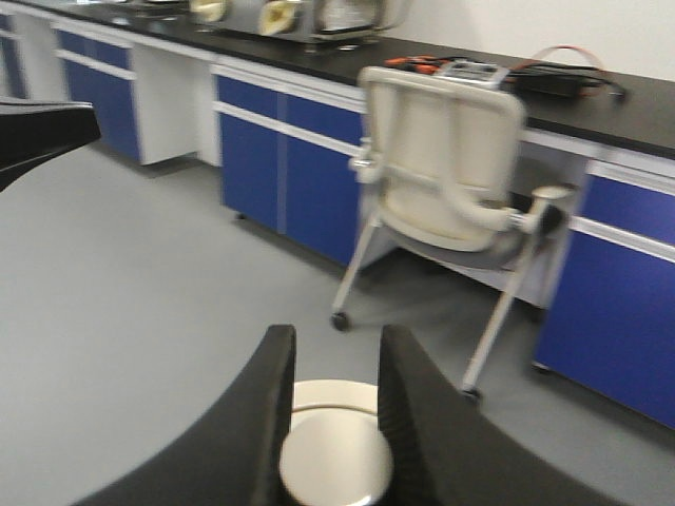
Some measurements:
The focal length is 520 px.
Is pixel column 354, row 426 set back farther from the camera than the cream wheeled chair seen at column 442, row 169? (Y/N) N.
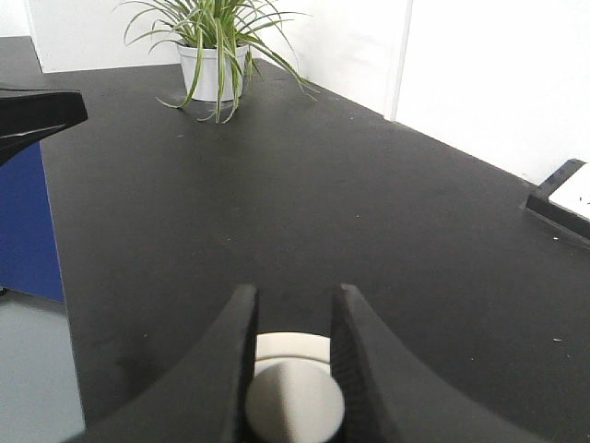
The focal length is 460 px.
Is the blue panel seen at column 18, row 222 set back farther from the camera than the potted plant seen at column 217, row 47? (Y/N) Y.
